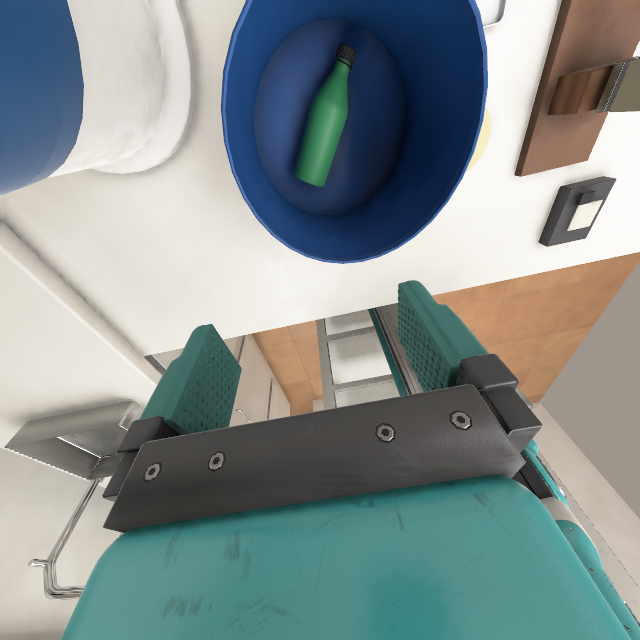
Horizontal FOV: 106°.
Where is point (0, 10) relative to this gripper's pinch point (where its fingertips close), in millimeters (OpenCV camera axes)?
(-186, -191, 12)

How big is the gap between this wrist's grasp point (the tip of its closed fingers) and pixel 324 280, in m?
0.51

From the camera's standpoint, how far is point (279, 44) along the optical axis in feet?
1.16

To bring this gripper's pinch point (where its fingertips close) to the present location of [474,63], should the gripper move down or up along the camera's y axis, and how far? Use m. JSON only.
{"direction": "up", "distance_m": 0.260}

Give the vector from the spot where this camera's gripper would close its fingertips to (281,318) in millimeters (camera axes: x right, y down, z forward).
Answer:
(-108, -10, 571)

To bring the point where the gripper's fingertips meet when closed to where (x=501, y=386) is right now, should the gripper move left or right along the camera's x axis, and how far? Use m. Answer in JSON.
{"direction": "right", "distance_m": 0.056}

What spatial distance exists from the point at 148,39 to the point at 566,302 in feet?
8.83

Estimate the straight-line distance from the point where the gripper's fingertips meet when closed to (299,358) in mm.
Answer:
1988

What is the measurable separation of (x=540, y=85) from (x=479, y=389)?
0.64 meters

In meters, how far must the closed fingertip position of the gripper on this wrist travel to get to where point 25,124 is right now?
0.27

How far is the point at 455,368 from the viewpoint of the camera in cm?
7.6

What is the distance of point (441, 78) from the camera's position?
295 millimetres

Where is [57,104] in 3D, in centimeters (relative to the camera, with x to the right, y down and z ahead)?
(-21.3, -17.5, 19.5)

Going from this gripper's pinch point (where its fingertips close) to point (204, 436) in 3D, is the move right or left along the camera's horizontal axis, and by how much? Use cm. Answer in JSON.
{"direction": "left", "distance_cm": 2.7}

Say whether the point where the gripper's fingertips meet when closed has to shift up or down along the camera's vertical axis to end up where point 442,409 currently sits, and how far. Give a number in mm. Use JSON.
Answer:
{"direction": "down", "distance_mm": 16}

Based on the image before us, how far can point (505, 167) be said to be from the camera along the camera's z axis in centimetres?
49.3

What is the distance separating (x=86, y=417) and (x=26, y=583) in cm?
123.5

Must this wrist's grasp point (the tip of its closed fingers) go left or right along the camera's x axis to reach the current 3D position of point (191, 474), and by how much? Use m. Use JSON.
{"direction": "left", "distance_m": 0.027}

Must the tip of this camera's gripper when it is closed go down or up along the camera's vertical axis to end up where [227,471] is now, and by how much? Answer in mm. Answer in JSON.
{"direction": "down", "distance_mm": 31}

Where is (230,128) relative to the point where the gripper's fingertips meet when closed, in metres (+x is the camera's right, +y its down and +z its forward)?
(-0.095, -0.220, 0.137)
